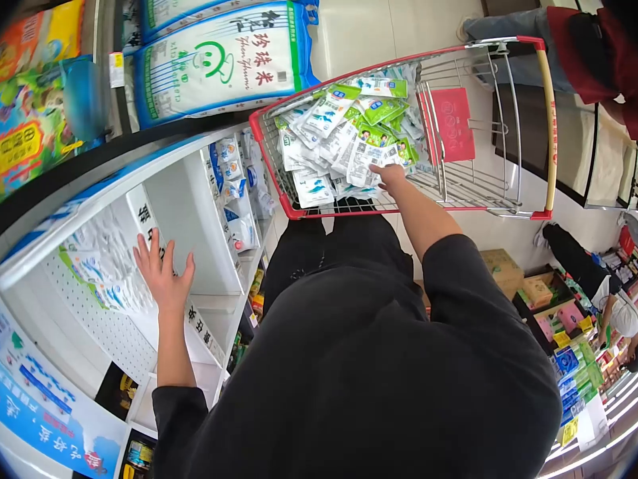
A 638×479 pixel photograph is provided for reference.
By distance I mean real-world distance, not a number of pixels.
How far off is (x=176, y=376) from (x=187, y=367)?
35 millimetres

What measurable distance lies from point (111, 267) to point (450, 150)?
92.6 centimetres

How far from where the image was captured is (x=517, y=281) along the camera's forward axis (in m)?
1.400

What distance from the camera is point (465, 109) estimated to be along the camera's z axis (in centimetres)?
54.6

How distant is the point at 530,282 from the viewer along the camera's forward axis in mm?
1632

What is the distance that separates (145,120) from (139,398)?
0.938 m

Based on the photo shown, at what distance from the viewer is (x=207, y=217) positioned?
73.9 centimetres

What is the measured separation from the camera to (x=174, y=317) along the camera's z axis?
0.414 metres

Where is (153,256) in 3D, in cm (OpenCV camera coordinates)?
(-32.0, 3.2, 39.6)

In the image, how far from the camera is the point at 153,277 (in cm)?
39.4

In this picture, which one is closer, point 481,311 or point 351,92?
point 481,311

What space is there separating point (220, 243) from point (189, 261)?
337 mm

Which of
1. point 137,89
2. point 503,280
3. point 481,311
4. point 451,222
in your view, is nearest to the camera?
point 481,311

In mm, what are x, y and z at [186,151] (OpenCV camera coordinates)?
(-342, -232, 542)

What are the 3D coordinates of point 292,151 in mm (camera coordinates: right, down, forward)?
(-84, -277, 734)

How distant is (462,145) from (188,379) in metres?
0.930

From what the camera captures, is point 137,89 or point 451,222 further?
point 137,89

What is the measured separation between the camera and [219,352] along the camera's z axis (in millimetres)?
632

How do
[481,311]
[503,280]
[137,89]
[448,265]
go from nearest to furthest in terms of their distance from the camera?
[481,311] < [448,265] < [137,89] < [503,280]

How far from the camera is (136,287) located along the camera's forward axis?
1.410 ft

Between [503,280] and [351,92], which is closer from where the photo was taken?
[351,92]

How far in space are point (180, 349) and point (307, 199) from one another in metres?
0.564

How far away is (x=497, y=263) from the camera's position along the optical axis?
144.3 cm
